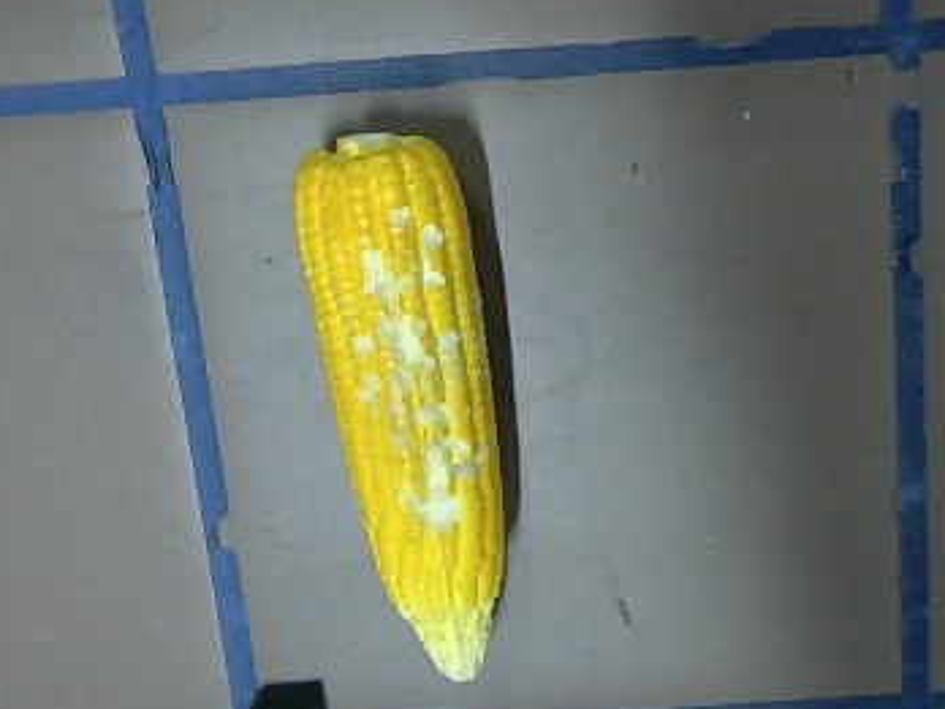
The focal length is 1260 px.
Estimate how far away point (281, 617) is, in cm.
44.4
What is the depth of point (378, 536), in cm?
39.4
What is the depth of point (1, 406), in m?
0.423
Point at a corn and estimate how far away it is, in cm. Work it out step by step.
Position in the image: (384, 229)
Opposite edges: (337, 421), (489, 390)
Size in the image = √((489 − 337)² + (421 − 390)²) = 155 px
True size ≈ 4.7 cm
Distance = focal length × true size / size in the image = 1260 × 4.7 / 155 = 38.2 cm
